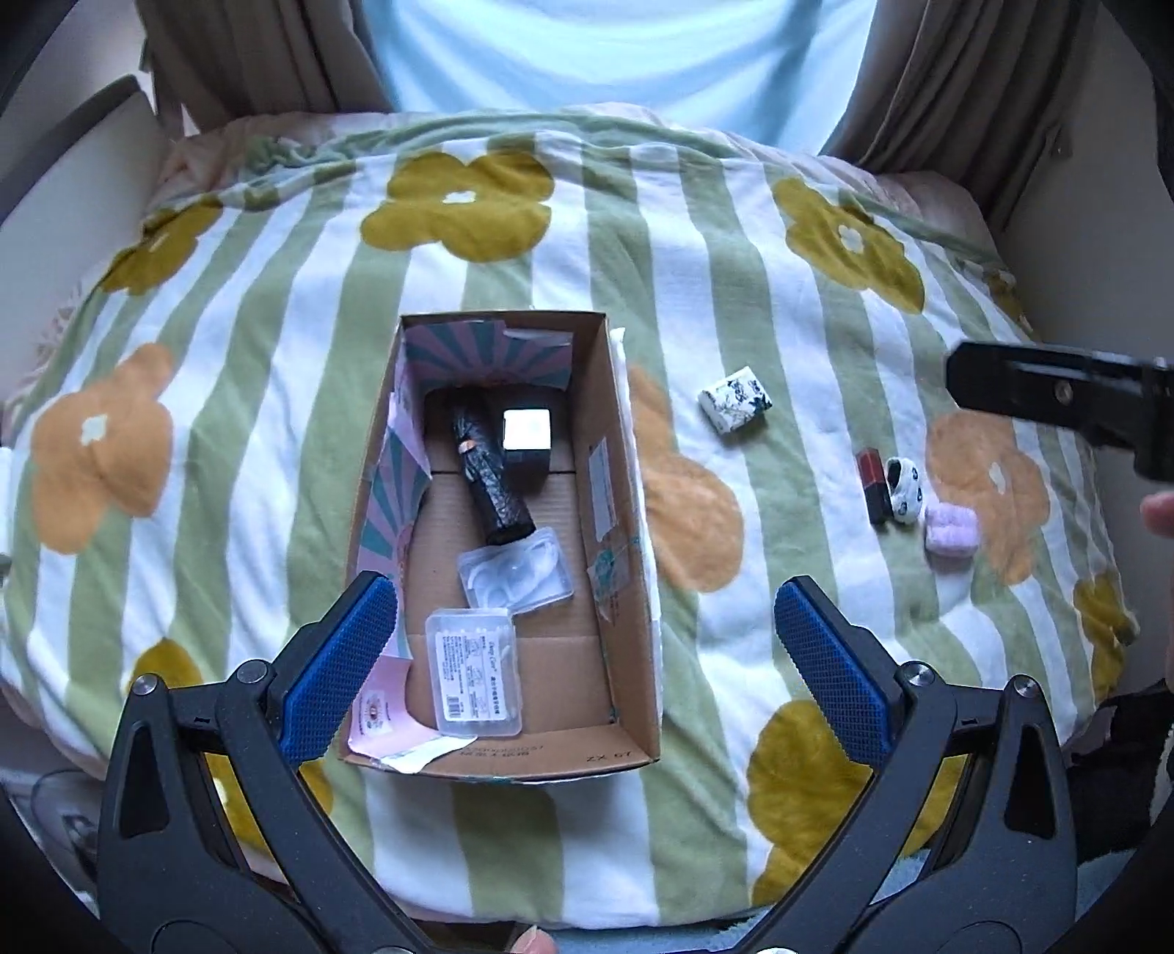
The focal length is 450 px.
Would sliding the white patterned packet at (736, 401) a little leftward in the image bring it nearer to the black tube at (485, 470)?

Yes

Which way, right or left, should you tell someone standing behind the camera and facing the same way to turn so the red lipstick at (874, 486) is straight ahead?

Right

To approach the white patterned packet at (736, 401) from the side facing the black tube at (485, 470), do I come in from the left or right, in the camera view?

Left

